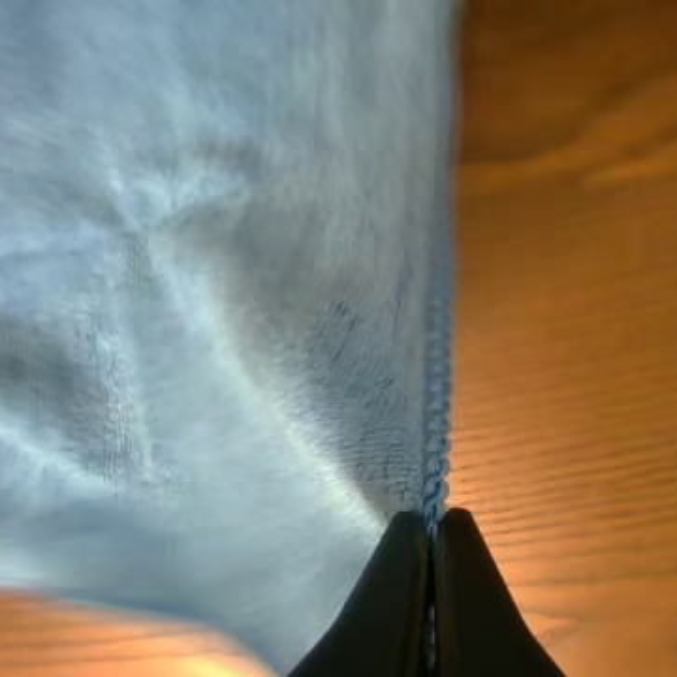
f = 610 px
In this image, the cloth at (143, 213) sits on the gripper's left.
